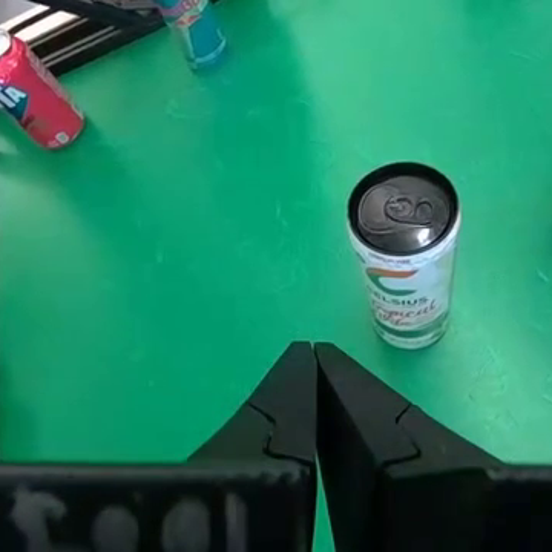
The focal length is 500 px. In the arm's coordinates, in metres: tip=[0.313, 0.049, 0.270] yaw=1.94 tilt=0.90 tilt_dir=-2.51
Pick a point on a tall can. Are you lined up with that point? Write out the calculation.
Tall can: at (405, 215)
Spot straight below the gripper: (405, 491)
Error right in the picture ≈ 0.026 m
Error up in the picture ≈ 0.111 m
Picture right, in the arm's axes = (cos(yaw), sin(yaw)) = (cos(1.94), sin(1.94)) = (-0.361, 0.933)
Picture up, in the arm's axes = (-sin(yaw), cos(yaw)) = (-0.933, -0.361)
Move = error right × picture right + error up × picture up = 0.026 × (-0.361, 0.933) + 0.111 × (-0.933, -0.361) = (-0.113, -0.016) m
Target = tip + move = (0.313, 0.049) + (-0.113, -0.016) = (0.200, 0.033) m
Distance to move = √((-0.113)² + (-0.016)²) = 0.114 m
Lined up (within 0.02 m)? 0.114 ≥ 0.02, so no
